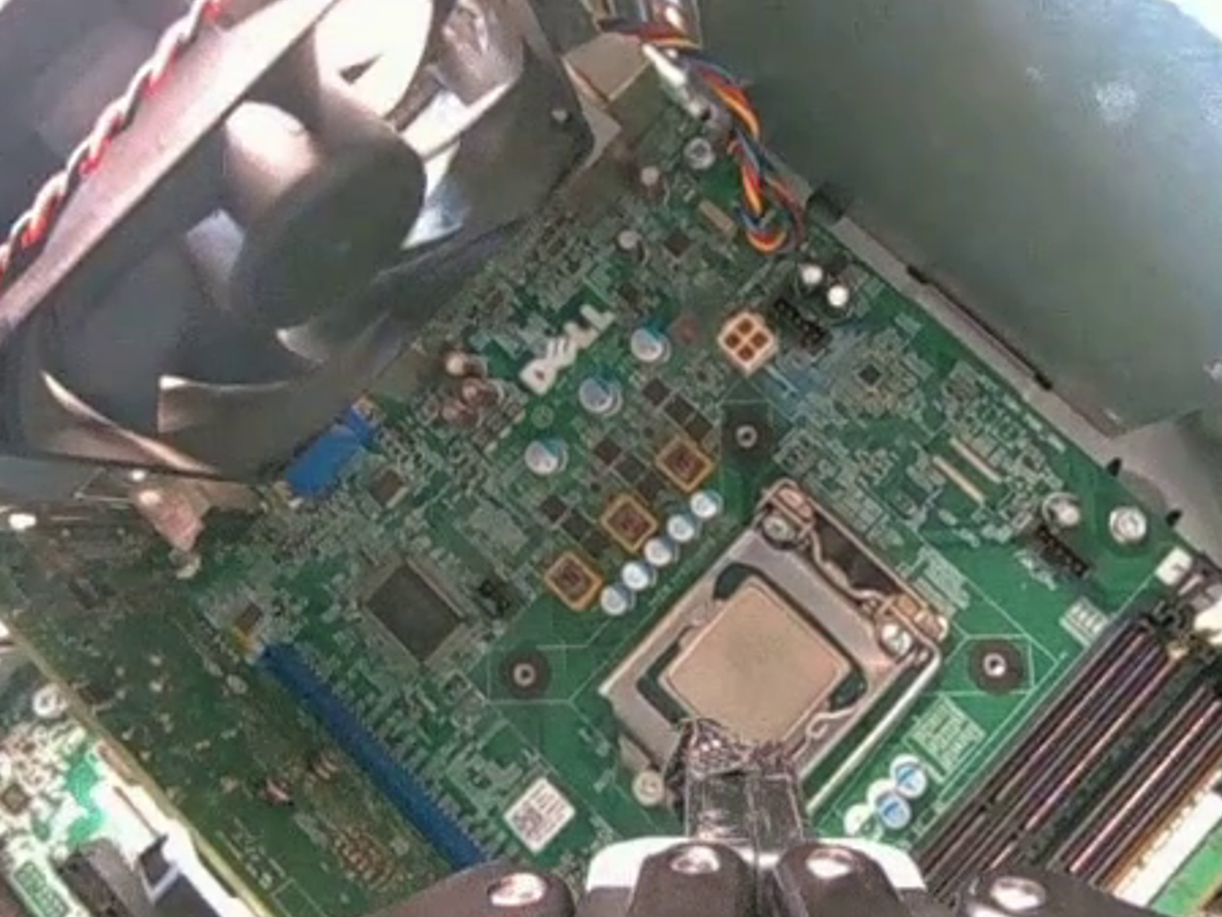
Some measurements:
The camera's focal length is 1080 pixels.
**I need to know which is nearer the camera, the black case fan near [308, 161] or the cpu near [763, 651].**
Should be the black case fan.

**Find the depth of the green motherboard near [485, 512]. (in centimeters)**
Somewhere near 26.1 centimeters.

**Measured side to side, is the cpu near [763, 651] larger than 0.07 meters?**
no

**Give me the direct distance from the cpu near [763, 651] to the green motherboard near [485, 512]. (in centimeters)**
Roughly 7.4 centimeters.

